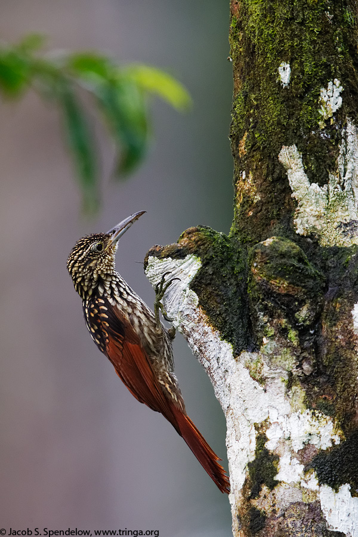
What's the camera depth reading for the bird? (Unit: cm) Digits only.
52.0

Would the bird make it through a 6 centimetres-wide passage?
Yes.

